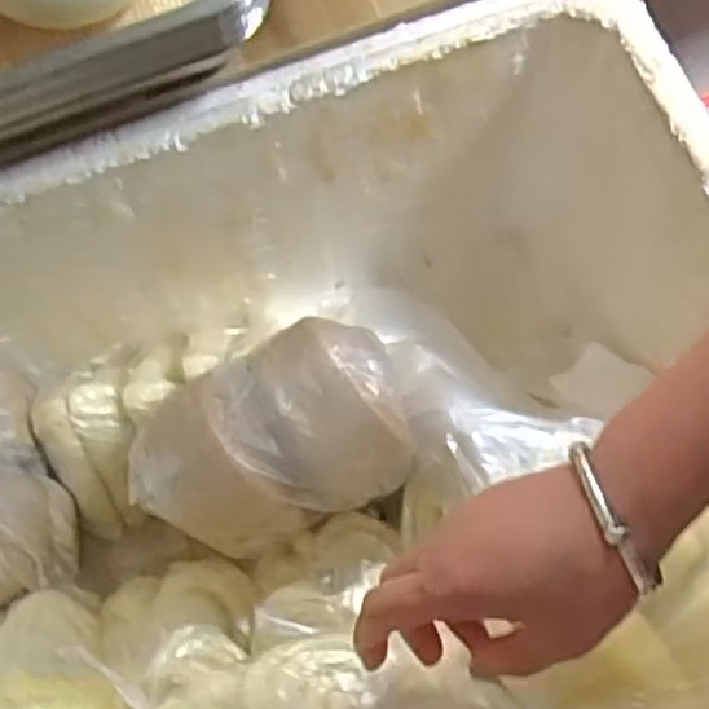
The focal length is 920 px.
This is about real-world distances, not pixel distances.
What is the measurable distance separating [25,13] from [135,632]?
38.3 centimetres

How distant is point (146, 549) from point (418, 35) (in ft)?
1.429

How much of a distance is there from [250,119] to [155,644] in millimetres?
333

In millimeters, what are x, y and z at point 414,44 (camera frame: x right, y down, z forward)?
(34, -176, 521)

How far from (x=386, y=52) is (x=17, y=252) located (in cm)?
24.5

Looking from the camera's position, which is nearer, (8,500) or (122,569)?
(8,500)

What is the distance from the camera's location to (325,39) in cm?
53.1

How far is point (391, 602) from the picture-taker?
0.378m

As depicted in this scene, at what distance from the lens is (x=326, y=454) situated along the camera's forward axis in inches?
22.09

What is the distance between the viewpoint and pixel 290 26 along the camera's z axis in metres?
0.530

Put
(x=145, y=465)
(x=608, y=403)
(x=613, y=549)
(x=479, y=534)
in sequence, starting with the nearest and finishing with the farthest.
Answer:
1. (x=613, y=549)
2. (x=479, y=534)
3. (x=145, y=465)
4. (x=608, y=403)

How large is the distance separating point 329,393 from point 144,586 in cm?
20.5

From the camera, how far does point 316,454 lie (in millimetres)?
560

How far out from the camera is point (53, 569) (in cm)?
63.9

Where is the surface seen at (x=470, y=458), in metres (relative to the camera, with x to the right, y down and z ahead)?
(0.072, 0.065, 0.571)

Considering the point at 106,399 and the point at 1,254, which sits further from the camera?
the point at 106,399

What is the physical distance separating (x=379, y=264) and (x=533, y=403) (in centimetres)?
17.8

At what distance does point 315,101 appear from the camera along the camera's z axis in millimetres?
516

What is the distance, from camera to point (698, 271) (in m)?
0.539

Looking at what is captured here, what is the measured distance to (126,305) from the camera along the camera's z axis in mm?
661

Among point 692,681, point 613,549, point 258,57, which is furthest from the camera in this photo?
point 258,57

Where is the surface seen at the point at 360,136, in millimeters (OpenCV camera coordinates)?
(3, -134, 565)

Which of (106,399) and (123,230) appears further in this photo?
(106,399)
